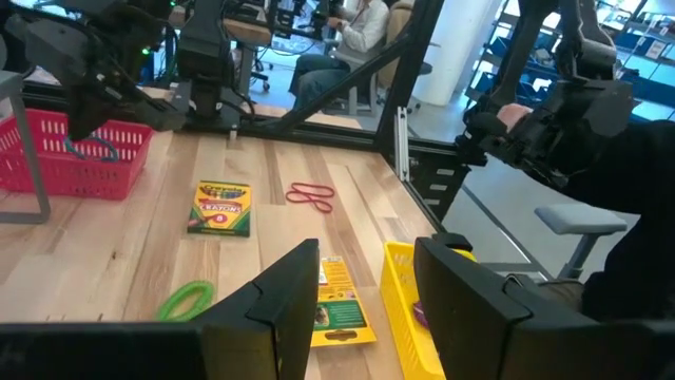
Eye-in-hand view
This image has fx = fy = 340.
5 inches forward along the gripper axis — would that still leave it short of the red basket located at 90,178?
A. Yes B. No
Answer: A. Yes
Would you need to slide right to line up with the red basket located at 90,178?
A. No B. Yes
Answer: A. No
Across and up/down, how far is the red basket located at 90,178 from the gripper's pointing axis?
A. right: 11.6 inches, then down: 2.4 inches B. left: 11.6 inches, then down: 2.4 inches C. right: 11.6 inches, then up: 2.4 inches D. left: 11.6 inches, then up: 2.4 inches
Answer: B. left: 11.6 inches, then down: 2.4 inches
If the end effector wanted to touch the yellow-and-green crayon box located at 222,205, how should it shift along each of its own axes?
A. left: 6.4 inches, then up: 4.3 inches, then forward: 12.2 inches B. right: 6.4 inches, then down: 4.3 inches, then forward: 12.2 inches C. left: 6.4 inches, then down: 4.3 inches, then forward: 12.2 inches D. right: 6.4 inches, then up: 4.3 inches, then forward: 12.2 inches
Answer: C. left: 6.4 inches, then down: 4.3 inches, then forward: 12.2 inches
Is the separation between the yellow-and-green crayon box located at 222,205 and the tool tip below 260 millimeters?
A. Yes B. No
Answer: B. No
